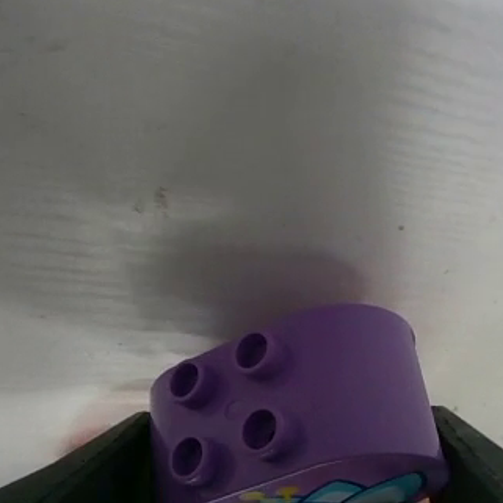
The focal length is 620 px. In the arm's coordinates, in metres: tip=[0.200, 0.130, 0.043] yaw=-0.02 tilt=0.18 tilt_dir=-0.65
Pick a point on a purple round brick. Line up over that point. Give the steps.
Purple round brick: at (295, 430)
Where the gripper would land: (280, 346)
Error right in the image ≈ 0.000 m
Error up in the image ≈ 0.037 m (as if seen from straight overhead; perspective puts the point's pixel below the landing spot)
Image right, in the arm's axes = (cos(yaw), sin(yaw)) = (cos(-0.02), sin(-0.02)) = (1.000, -0.020)
Image up, in the arm's axes = (-sin(yaw), cos(yaw)) = (0.020, 1.000)
Move = error right × image right + error up × image up = 0.000 × (1.000, -0.020) + 0.037 × (0.020, 1.000) = (0.001, 0.037) m
Goal = tip + move = (0.200, 0.130) + (0.001, 0.037) = (0.201, 0.167) m
Distance to move = √(0.001² + 0.037²) = 0.037 m
Already lined up (within 0.02 m)? 0.037 ≥ 0.02, so no
